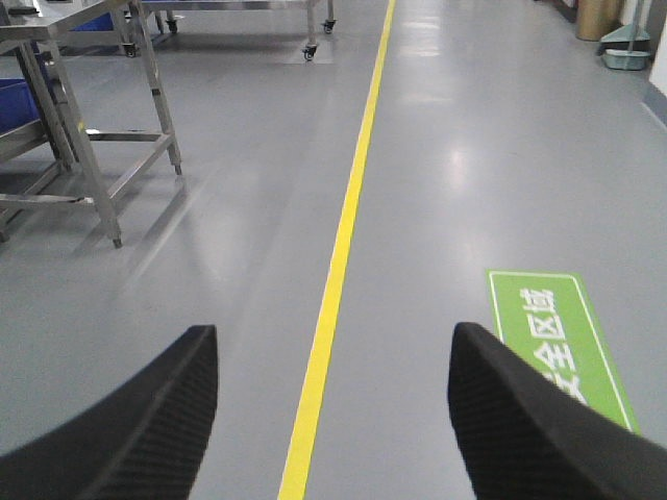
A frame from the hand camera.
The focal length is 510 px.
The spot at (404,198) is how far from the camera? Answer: Estimated at 2.128 m.
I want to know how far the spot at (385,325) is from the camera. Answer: 1.531 m, roughly.
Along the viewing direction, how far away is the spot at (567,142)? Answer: Looks like 2.495 m.
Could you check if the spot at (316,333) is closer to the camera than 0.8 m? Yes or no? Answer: no
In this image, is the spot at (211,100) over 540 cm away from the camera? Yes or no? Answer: no
